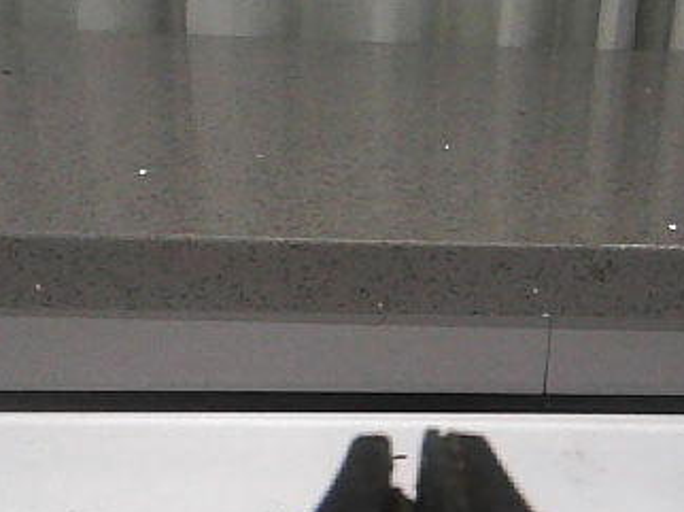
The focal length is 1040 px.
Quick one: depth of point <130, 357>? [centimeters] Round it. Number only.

54

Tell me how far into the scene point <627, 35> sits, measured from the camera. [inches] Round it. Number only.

44

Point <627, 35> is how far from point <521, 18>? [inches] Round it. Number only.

5

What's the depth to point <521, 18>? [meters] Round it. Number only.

1.09

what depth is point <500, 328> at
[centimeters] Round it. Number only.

53

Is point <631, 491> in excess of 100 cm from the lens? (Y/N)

N.

